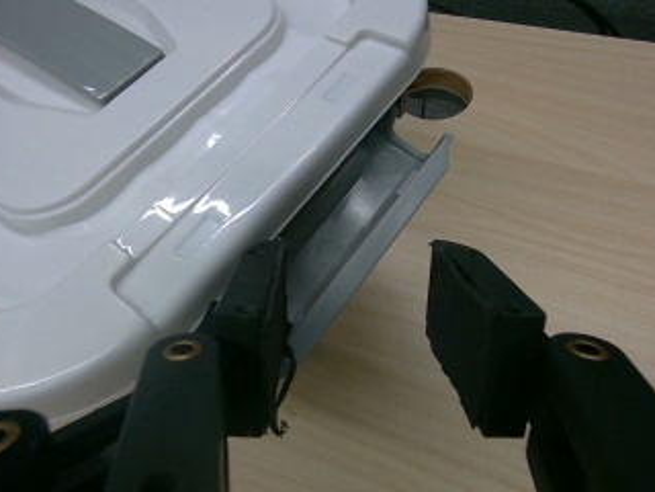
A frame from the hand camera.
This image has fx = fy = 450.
The scene depth at the grey side latch seen at (379,206) is 123 millimeters.
The scene depth at the lid seen at (95,154) is 124 millimeters.
The scene depth at the spot at pixel (78,400) is 76 millimeters.
The scene depth at the spot at pixel (396,171) is 136 millimeters.
The scene depth at the spot at pixel (459,29) is 322 millimeters.
The scene depth at the spot at pixel (240,458) is 193 millimeters.
